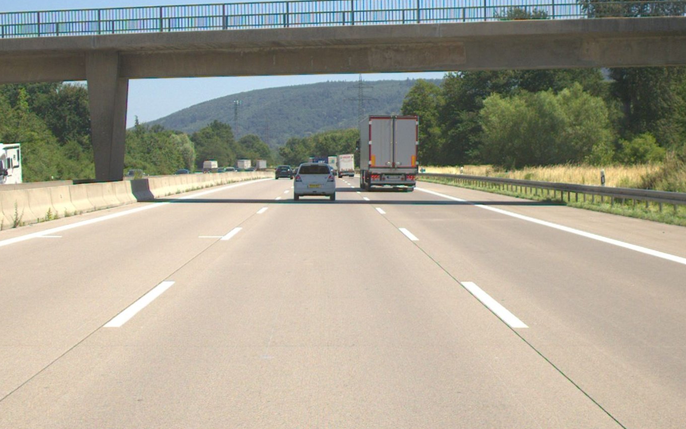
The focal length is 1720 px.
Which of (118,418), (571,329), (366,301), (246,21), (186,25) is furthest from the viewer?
(246,21)

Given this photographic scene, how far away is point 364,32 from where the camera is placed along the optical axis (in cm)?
6328

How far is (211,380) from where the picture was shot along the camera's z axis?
12.0 metres

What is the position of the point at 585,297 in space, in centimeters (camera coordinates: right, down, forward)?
(275, 93, 1949)

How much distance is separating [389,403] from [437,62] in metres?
54.4

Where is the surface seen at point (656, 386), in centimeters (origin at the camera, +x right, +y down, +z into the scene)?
(213, 116, 1174)

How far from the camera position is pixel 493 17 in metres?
62.3

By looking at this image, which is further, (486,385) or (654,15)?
(654,15)

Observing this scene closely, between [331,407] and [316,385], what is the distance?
104 centimetres

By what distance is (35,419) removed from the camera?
33.6 ft

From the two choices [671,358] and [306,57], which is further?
[306,57]

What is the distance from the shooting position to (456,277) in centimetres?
2263

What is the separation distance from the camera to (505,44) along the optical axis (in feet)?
210

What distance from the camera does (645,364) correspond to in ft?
43.1

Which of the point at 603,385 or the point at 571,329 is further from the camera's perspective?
the point at 571,329

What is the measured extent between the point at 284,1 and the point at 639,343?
50.5 meters

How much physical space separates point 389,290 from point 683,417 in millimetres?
9937

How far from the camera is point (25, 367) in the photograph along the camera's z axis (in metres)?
12.6

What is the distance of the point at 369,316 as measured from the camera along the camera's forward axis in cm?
1696

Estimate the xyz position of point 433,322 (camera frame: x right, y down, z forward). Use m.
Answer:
(0.85, 1.01, 16.32)

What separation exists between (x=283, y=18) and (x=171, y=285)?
44.2m

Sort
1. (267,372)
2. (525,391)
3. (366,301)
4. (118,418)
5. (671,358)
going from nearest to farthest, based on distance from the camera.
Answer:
(118,418), (525,391), (267,372), (671,358), (366,301)

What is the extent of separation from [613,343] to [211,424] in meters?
5.48
